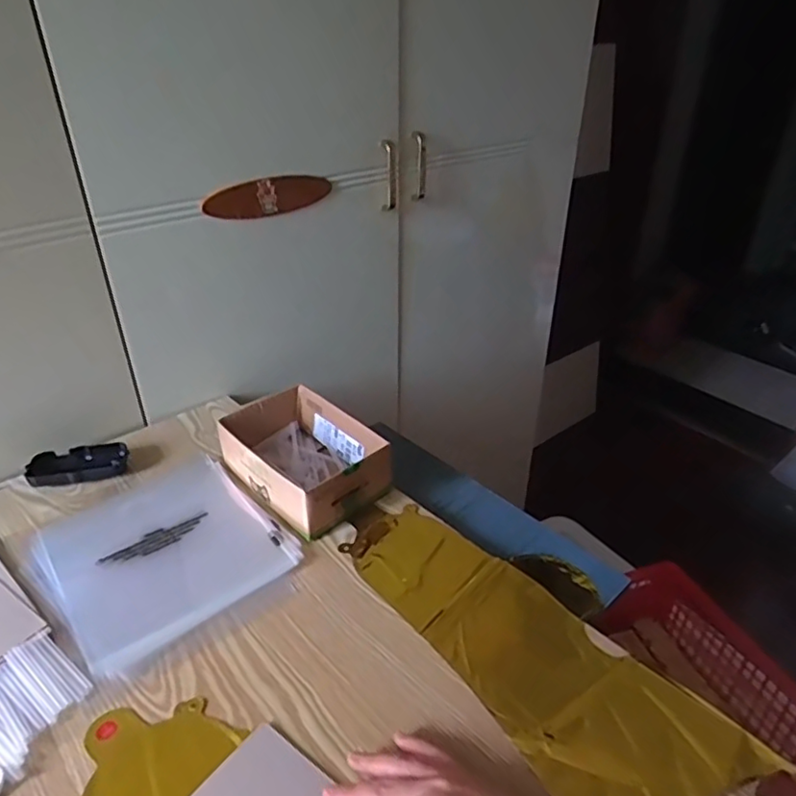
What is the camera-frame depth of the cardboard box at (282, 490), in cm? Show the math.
Edges: (251, 402), (360, 509)
Actual size across the line of sight ≈ 17.7 cm
Size in pixels = √((360 - 251)² + (509 - 402)²) = 153 px
Focal length ≈ 610 px
Depth = focal length × actual size / size in pixels = 610 × 17.7 / 153 = 70.6 cm
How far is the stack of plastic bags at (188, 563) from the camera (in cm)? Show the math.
Edges: (78, 647), (295, 538)
Actual size across the line of sight ≈ 25.0 cm
Size in pixels = √((295 - 78)² + (647 - 538)²) = 243 px
Depth = focal length × actual size / size in pixels = 610 × 25.0 / 243 = 62.8 cm
